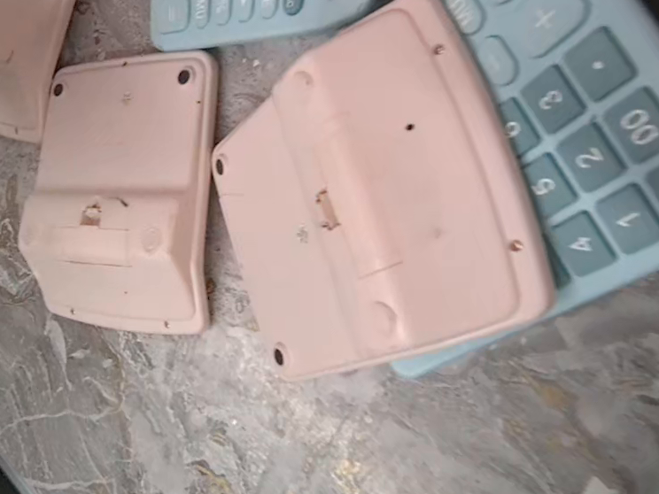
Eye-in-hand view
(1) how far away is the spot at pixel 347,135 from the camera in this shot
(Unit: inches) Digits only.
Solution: 8.9
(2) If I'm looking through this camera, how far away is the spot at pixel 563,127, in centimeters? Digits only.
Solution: 20.9
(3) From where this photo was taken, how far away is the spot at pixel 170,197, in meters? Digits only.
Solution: 0.296
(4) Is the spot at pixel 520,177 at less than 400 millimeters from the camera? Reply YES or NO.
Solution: YES
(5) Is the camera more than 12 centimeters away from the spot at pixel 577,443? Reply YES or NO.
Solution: YES
